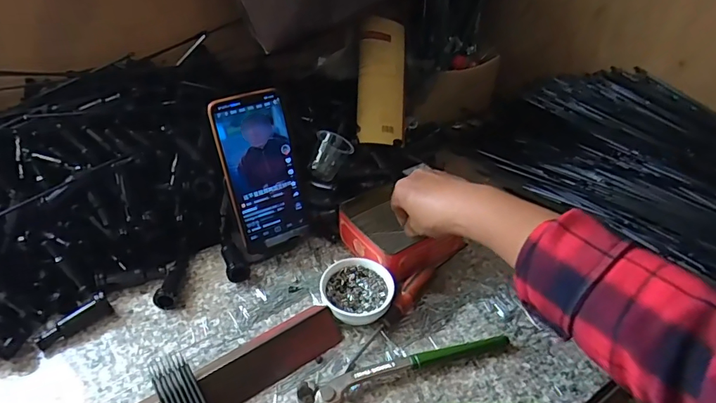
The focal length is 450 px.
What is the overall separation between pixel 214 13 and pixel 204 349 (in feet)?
1.63

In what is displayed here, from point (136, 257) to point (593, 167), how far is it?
0.60m

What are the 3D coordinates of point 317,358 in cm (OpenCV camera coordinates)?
(-3.7, 14.3, 41.8)

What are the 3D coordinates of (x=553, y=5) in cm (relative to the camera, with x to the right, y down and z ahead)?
(33.2, -33.3, 76.9)

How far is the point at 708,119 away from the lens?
61.3 centimetres

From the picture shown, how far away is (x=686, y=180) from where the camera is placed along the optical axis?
57.6 cm

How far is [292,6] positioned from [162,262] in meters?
0.35

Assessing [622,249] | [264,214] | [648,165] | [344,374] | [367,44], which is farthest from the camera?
[367,44]

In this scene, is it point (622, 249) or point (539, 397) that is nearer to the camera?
point (622, 249)

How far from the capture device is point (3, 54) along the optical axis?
515 millimetres

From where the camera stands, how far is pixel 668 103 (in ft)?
2.11

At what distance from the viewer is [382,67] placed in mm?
712

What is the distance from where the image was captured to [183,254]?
50.0 centimetres

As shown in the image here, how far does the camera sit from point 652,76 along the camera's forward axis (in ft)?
2.31

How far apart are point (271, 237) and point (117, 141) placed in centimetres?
21.5

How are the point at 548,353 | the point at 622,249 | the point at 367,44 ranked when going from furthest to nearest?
the point at 367,44 > the point at 548,353 > the point at 622,249

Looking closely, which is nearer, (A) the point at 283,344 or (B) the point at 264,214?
(A) the point at 283,344

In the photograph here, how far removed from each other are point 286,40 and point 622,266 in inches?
18.23

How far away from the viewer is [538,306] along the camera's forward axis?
374 millimetres

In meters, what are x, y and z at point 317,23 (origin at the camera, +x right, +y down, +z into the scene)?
(-0.055, -0.240, 0.603)

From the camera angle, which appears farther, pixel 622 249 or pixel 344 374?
pixel 344 374

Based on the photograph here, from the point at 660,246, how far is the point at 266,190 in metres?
0.46

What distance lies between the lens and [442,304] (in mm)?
472
